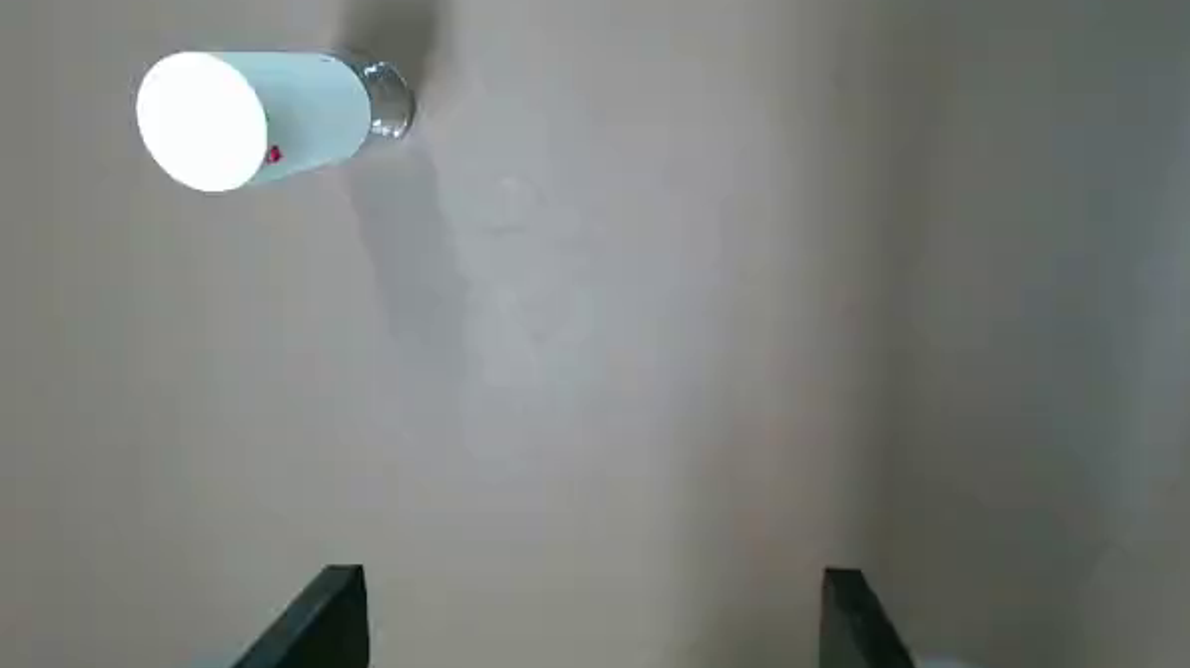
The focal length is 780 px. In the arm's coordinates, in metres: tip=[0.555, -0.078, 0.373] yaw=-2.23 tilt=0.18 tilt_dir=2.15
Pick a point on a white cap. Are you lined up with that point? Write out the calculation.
White cap: at (202, 116)
Spot straight below the gripper: (672, 237)
Gap right in the image ≈ -0.197 m
Gap up in the image ≈ 0.086 m
Image right, in the arm's axes = (cos(yaw), sin(yaw)) = (cos(-2.23), sin(-2.23)) = (-0.612, -0.790)
Image up, in the arm's axes = (-sin(yaw), cos(yaw)) = (0.790, -0.612)
Move = gap right × image right + gap up × image up = -0.197 × (-0.612, -0.790) + 0.086 × (0.790, -0.612) = (0.189, 0.103) m
Target = tip + move = (0.555, -0.078) + (0.189, 0.103) = (0.744, 0.025) m
Length of the move = √(0.189² + 0.103²) = 0.215 m
Lined up (within 0.02 m)? 0.215 ≥ 0.02, so no
